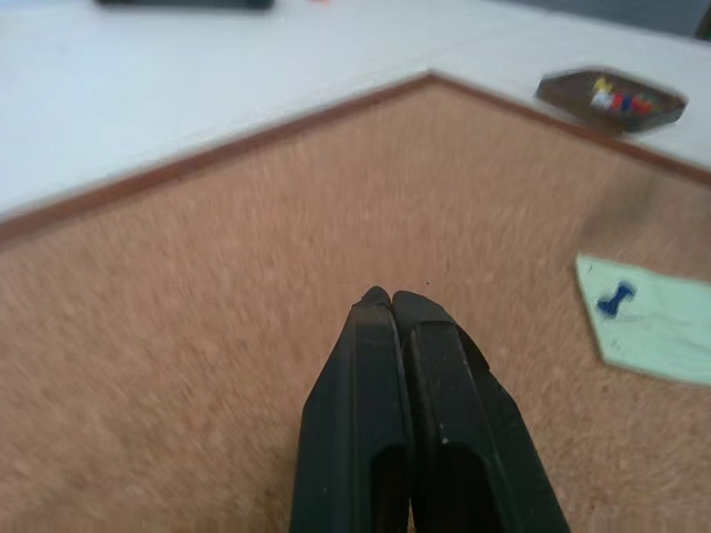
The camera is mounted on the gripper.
Which of pixel 613,131 and pixel 122,362 is at the greater distance from the camera?

pixel 613,131

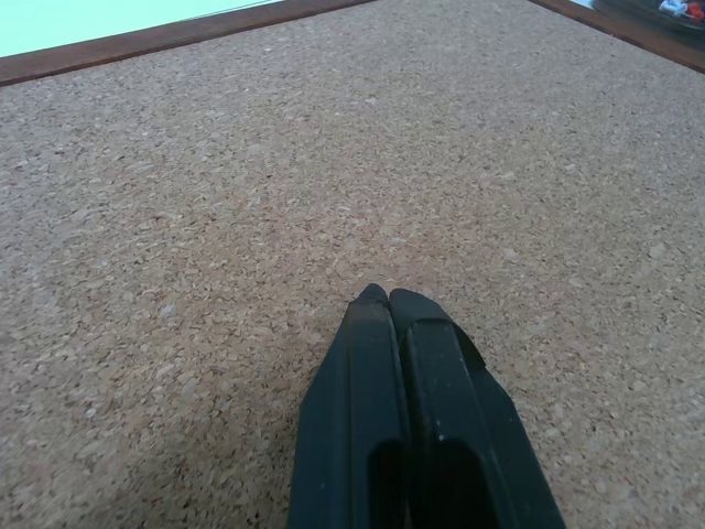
Which of pixel 409,88 and pixel 288,212 is at the greater distance from the camera?

pixel 409,88

